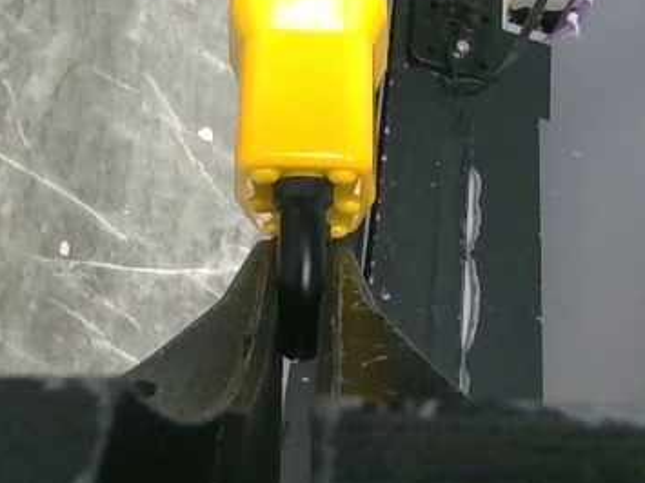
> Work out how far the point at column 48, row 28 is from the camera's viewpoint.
Depth: 16.8 in.
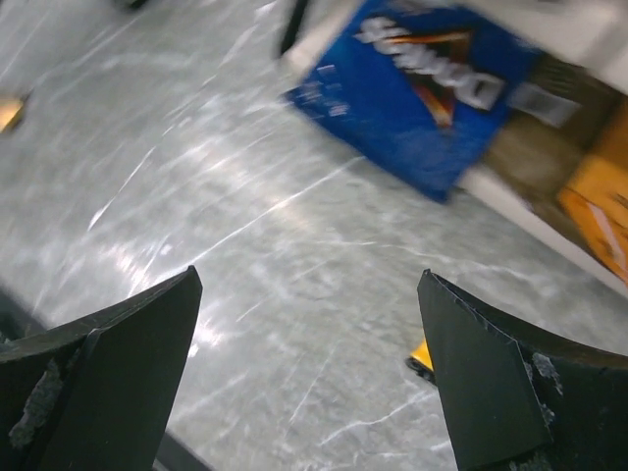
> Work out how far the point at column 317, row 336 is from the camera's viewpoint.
Depth: 14.7 in.
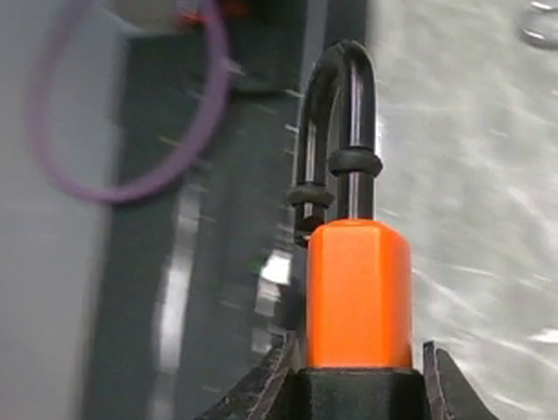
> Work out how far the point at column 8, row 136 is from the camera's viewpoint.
Depth: 20.1 in.
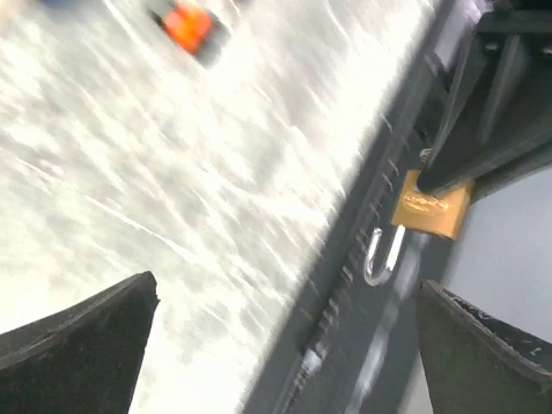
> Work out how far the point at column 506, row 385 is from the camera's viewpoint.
Depth: 3.1 in.
